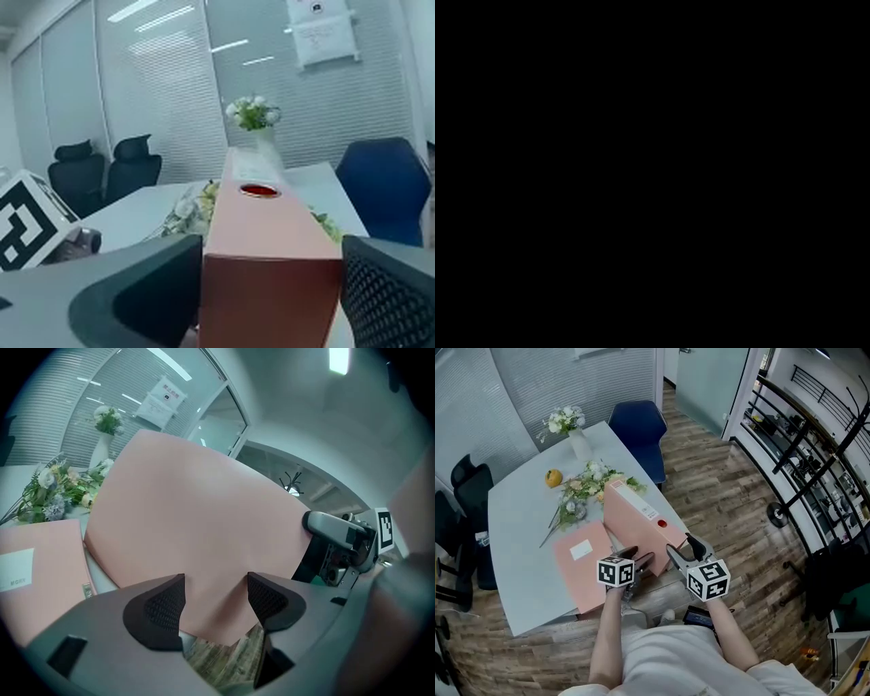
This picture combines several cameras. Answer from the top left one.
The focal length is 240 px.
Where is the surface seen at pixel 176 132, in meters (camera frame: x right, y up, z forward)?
(-0.289, 0.282, 1.656)

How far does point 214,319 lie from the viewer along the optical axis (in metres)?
0.095

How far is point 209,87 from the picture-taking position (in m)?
1.444

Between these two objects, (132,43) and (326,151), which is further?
(132,43)

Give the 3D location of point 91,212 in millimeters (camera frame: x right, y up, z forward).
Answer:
(-887, -291, 1676)

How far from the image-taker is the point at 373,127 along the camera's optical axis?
1.073m

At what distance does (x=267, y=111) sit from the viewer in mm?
753

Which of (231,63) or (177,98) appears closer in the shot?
(231,63)

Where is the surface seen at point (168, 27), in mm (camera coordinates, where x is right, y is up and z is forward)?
(-378, 982, 1465)

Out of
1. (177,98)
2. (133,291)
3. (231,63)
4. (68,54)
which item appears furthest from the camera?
(68,54)

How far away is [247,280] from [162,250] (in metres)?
0.034

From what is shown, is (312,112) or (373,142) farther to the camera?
(312,112)

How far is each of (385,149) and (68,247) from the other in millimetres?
1114

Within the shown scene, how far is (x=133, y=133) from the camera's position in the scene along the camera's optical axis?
73.22 inches

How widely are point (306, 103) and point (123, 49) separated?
1.458m

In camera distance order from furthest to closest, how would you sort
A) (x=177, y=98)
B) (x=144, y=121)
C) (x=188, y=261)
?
(x=144, y=121)
(x=177, y=98)
(x=188, y=261)

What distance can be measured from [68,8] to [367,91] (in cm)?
277.5

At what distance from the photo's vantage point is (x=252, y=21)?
119.4 cm

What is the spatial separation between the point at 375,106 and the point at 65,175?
7.654 ft

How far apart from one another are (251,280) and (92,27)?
246.3 centimetres

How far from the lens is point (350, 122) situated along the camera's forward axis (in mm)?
1125

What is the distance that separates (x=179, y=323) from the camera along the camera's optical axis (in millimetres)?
87

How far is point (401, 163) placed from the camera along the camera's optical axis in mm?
826
